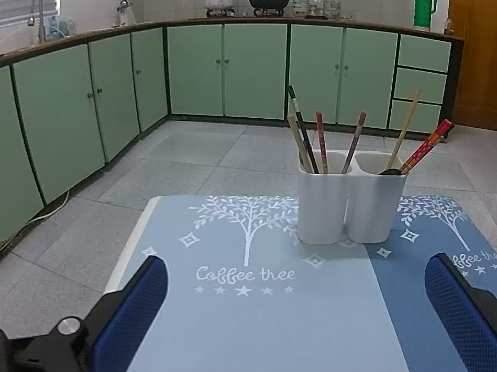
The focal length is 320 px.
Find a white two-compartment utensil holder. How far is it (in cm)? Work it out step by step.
Pixel: (323, 195)
Endpoints: (298, 194), (347, 200)
Apparent span = √((347 - 298)² + (200 - 194)²) = 49 px
Physical span ≈ 6.8 cm
Distance from the camera = focal length × physical span / apparent span = 320 × 6.8 / 49 = 44.4 cm
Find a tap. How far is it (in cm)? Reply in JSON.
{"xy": [41, 30], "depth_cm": 134.0}
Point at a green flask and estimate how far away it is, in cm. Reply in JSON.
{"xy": [425, 1], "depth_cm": 186.7}
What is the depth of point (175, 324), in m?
0.326
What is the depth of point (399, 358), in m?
0.298
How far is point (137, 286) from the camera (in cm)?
8.5
